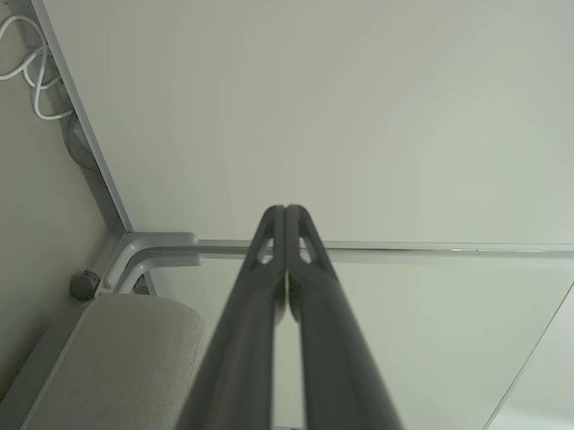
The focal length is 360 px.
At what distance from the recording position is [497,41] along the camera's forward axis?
1.871 feet

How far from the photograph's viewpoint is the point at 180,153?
2.525 ft

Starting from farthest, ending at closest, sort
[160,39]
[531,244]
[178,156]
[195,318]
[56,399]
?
[531,244]
[178,156]
[195,318]
[160,39]
[56,399]

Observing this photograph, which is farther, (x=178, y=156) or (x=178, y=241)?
(x=178, y=241)

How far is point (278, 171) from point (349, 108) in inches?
8.13

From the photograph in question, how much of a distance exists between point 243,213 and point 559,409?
151.4cm

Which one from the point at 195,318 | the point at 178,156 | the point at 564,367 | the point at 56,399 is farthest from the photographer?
the point at 564,367

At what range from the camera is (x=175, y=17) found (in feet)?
1.920

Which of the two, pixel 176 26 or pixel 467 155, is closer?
pixel 176 26

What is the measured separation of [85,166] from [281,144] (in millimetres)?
481

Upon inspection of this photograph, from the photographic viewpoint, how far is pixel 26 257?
686 millimetres

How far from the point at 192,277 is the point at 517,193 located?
85.8cm

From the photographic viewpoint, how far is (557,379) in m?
1.257

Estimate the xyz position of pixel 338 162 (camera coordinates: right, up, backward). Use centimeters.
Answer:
(11.1, 11.2, -75.6)

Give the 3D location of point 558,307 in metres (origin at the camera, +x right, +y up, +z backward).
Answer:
(0.778, -0.268, -1.008)

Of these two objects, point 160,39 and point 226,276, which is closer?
point 160,39

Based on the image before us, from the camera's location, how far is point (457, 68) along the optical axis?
0.606 meters

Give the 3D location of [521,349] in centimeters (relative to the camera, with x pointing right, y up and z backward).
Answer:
(76.1, -43.8, -115.4)

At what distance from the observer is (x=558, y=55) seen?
576 millimetres

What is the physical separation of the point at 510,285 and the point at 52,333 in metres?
1.073

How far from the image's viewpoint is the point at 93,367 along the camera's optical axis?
59.0 cm

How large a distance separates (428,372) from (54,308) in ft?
3.844

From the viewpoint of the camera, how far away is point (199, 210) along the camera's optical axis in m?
0.878
